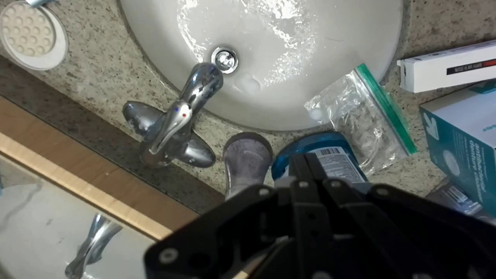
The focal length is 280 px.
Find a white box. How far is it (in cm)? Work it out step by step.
Pixel: (445, 68)
Edge pixels: (445, 50), (452, 86)
Apparent size = sqrt((452 - 445)**2 + (86 - 50)**2) = 37 px
Actual size ~ 4.7 cm
Depth = focal length * actual size / apparent size = 280 * 4.7 / 37 = 35.6 cm
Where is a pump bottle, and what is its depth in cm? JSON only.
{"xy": [248, 162], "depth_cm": 39.6}
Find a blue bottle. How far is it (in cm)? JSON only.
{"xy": [340, 164], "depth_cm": 34.2}
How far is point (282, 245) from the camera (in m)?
0.094
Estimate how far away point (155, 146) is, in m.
0.338
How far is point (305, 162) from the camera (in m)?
0.153
